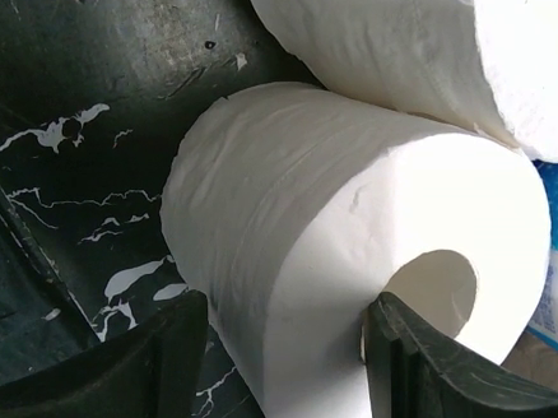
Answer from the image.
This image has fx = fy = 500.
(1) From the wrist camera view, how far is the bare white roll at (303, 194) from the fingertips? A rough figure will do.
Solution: 4cm
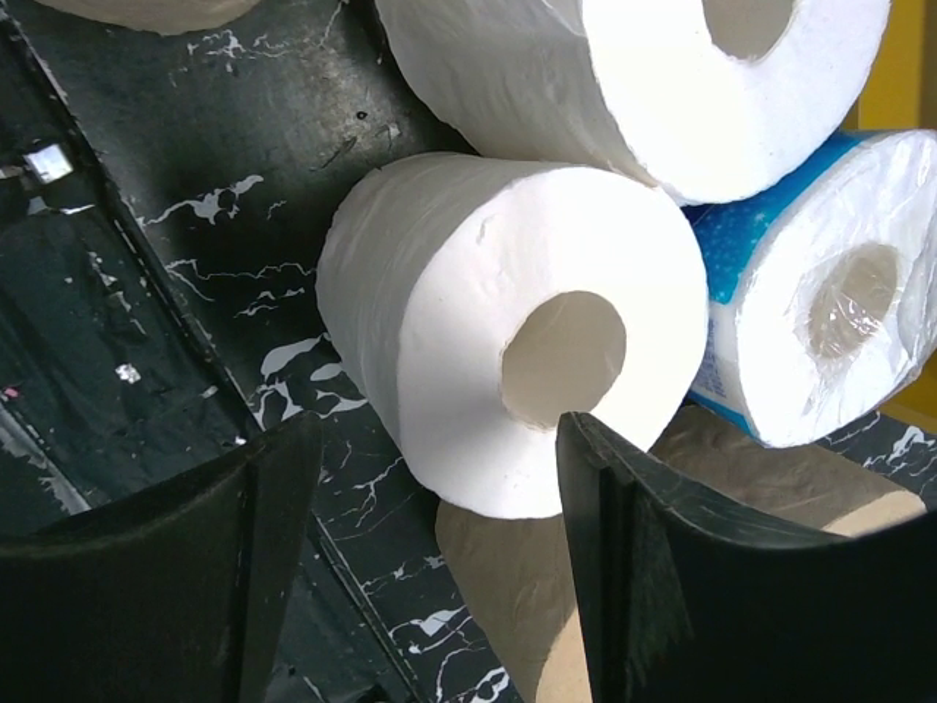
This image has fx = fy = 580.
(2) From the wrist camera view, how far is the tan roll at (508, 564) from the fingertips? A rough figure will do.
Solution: 10cm
